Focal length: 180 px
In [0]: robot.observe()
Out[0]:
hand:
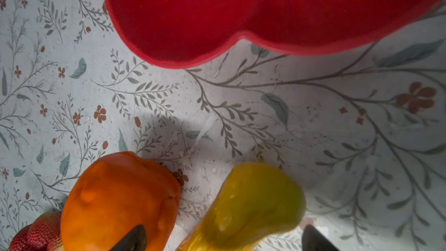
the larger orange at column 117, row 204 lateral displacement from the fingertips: Left: 6.0 cm.
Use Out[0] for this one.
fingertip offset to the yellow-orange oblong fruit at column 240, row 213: Right: 0.9 cm; up: 1.2 cm; forward: 0.3 cm.
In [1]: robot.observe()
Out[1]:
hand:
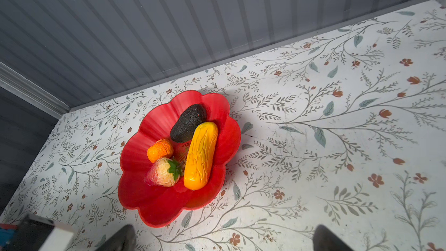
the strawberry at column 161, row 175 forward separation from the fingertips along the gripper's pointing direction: 18.5 cm.
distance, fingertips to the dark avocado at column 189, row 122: 27.6 cm.
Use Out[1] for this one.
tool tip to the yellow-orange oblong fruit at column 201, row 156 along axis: 19.8 cm.
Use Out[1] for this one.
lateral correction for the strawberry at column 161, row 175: Left: 10.6 cm.
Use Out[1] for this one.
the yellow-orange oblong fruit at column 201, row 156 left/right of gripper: Left.
